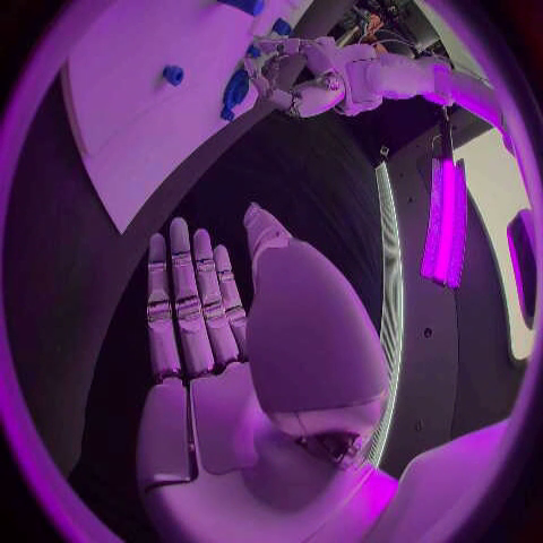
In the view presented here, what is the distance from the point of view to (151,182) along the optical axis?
16.0 centimetres
